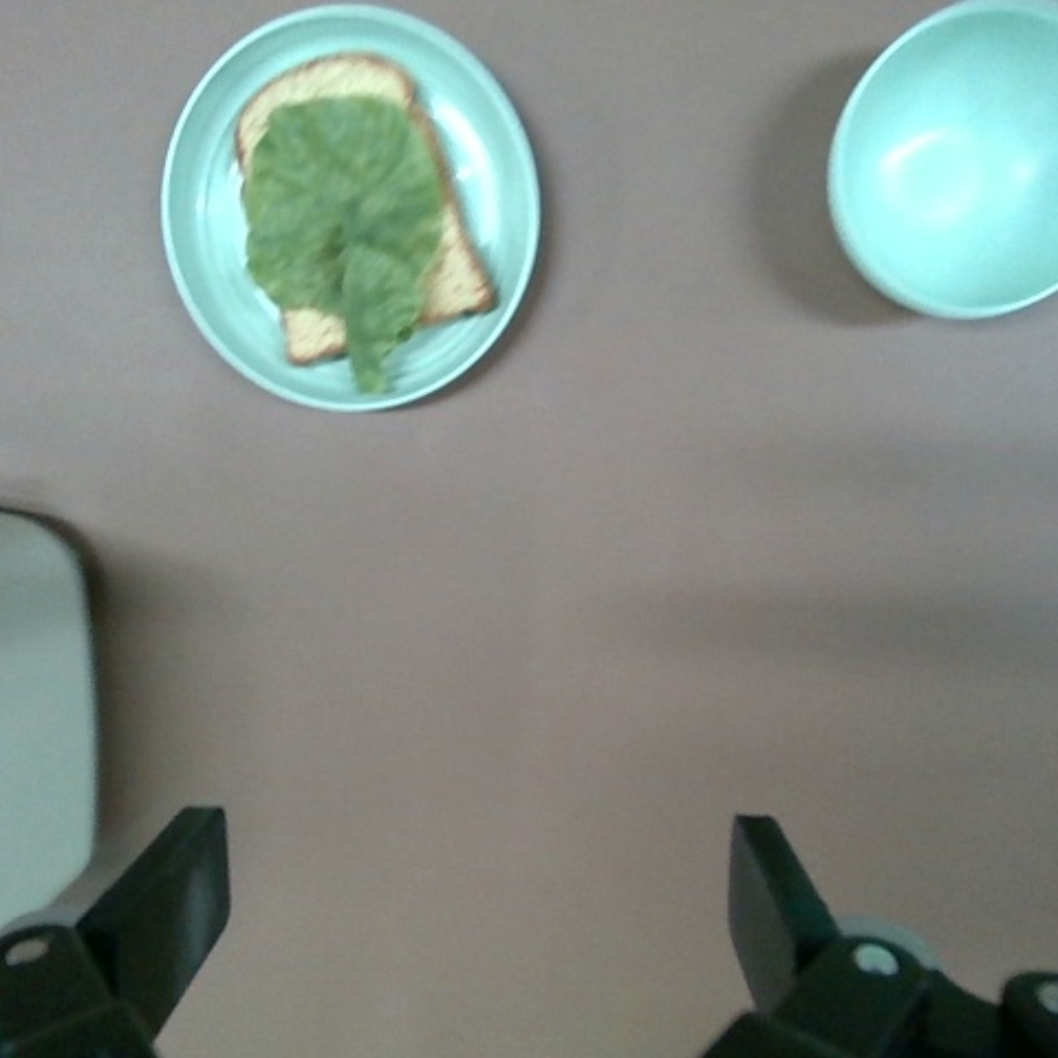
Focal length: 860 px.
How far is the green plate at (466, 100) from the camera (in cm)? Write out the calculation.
Actual span ≈ 19.9 cm
Edges: (162, 209), (538, 209)
Apparent span = 538 − 162 = 376 px
Depth = focal length × actual span / apparent span = 860 × 19.9 / 376 = 45.5 cm
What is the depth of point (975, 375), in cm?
45.4
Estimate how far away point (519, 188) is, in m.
0.43
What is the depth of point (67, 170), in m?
0.47
